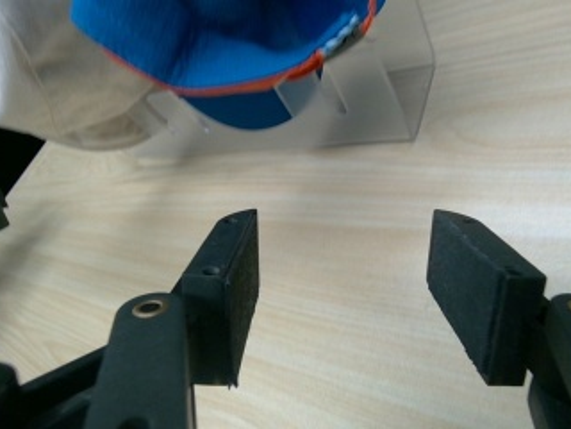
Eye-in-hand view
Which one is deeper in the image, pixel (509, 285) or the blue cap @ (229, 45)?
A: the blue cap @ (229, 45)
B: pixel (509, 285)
A
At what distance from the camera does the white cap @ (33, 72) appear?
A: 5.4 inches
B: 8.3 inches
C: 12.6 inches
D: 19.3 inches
B
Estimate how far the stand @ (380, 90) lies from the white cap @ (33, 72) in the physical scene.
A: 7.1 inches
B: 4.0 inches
A
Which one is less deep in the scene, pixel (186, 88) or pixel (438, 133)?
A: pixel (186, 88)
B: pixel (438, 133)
A
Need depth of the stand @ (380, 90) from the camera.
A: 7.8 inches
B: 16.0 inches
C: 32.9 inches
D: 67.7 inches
A
